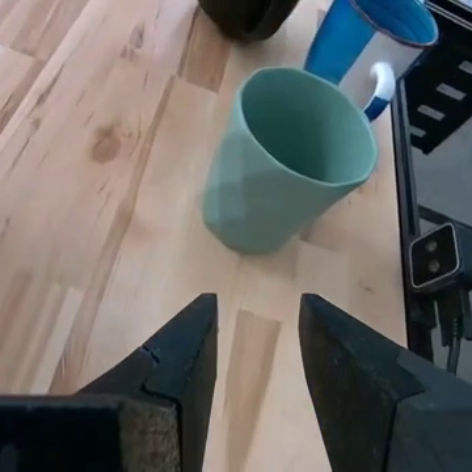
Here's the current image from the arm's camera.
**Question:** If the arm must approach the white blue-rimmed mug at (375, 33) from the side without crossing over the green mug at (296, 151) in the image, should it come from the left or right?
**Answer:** right

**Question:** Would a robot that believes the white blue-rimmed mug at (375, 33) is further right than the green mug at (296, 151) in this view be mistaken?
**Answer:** no

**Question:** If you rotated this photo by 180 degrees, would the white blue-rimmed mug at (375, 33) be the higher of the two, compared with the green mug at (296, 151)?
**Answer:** no

